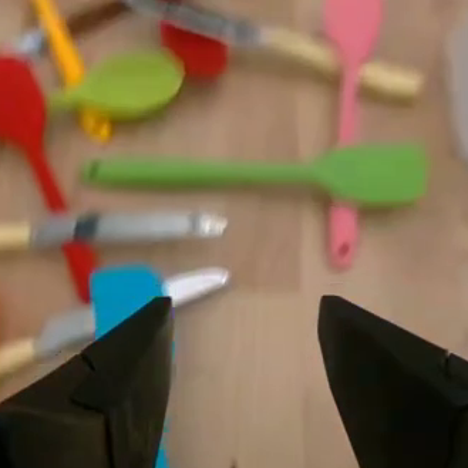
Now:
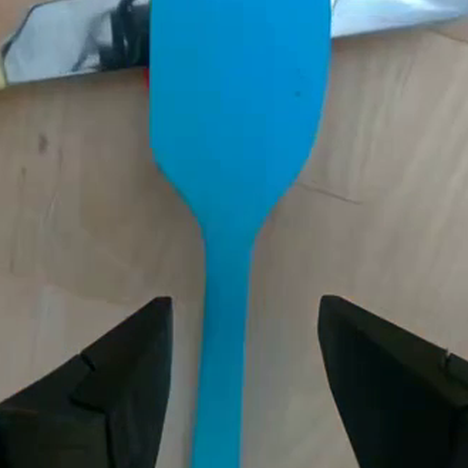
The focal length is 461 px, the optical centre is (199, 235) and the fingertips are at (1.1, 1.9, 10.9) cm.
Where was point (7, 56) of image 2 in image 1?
[37, 342]
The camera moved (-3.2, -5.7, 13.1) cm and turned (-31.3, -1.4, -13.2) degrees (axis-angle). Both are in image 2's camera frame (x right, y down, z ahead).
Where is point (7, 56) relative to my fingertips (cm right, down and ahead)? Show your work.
Same point in image 1: (37, 342)
Lens distortion: small
With the camera's turn undone = (37, 342) rotated by (31.3, 1.4, 13.2) degrees = (52, 44)
Parallax in x = 52 − 7 = 45 px
Pixels from centre = 52 − 199 = -147 px
Depth = (focal length × move right − pixels from centre × move ahead) / parallax = (461 × (-3.2) − (-147) × 13.1) / 45 = (-1475.2 − (-1925.7)) / 45 = 450.5 / 45 = 10.0 cm
Right of the camera = (x − centre x) × depth / focal length = (7 − 199) × 10.0 / 461 = -4.2 cm
Down from the camera = (y − centre y) × depth / focal length = (56 − 235) × 10.0 / 461 = -3.9 cm
From the fingertips = (right, down, depth) − fingertips = (-4.2, -3.9, 10.0) − (1.1, 1.9, 10.9) = (-5.3, -5.8, -0.9) cm
Between the fingers? no
